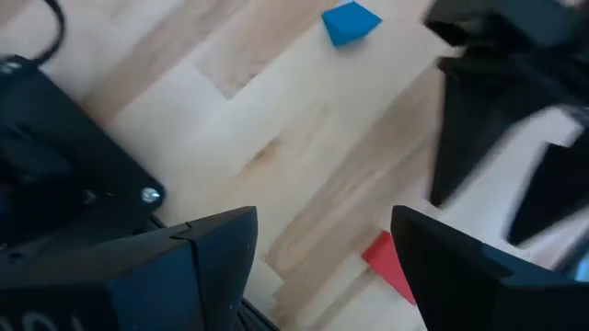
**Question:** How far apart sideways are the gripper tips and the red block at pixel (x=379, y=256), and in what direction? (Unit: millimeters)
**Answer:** For the red block at pixel (x=379, y=256): 57 mm right.

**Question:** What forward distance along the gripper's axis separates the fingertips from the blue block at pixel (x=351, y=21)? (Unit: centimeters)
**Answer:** Approx. 15.4 cm.

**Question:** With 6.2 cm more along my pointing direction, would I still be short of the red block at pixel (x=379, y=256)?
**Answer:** Yes.

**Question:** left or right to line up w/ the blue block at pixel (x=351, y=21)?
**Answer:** From what I can see, right.

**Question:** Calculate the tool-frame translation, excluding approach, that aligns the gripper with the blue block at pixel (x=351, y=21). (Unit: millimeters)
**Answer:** To center the blue block at pixel (x=351, y=21) on the tool axis, the gripper moves 30 mm right and 84 mm up.

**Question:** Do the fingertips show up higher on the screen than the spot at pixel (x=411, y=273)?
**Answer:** Yes.

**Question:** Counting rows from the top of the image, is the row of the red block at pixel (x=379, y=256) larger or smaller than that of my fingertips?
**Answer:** The row number is larger for the red block at pixel (x=379, y=256).

